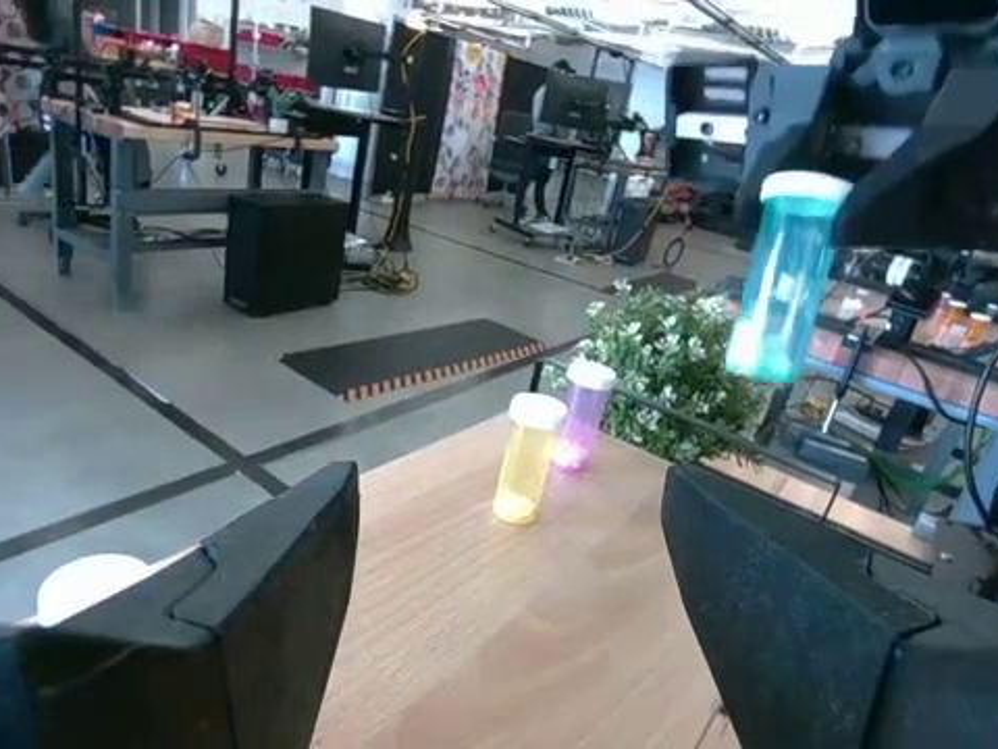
Q1. If each half of the frame held a separate inventory, which half's inventory, right or left, would be missing the teal cylinder at <782, 279>?
A1. left

Q2. If a box is put right beside the teal cylinder at <782, 279> on its right-hand side in the picture, is it horizontally closer to the yellow bottle at <527, 458> than the teal cylinder at <782, 279> is?
A2. no

Q3. If the yellow bottle at <527, 458> and the teal cylinder at <782, 279> were towed in a line straight toward the camera, would the teal cylinder at <782, 279> be in front?
A3. yes

